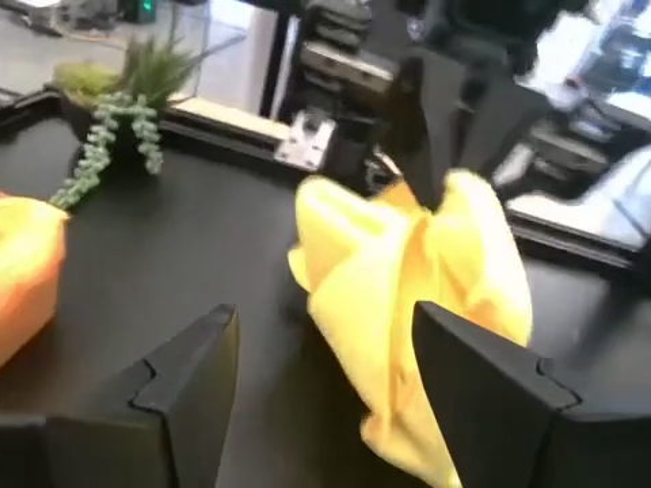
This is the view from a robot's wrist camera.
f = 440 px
(1) How much extra distance from the camera does point <147, 117> have compared with point <615, 161>? A rough figure will do.
Solution: 7 inches.
(2) How much extra distance from the camera does point <350, 178> have compared with point <547, 160>? A rough figure will do.
Solution: 10 inches.
(3) How much extra distance from the camera does point <634, 193> have compared with point <250, 281>? A rough figure will do.
Solution: 131 inches.
(4) How far is point <106, 363> from where the picture was taken? A rough figure will do.
Solution: 10 inches.
(5) Straight-line distance, point <147, 117> to point <350, 178>? A rough figure will do.
Solution: 9 inches.
(6) Next, the distance between point <250, 281> and point <106, 363>. A rough figure will do.
Solution: 5 inches.
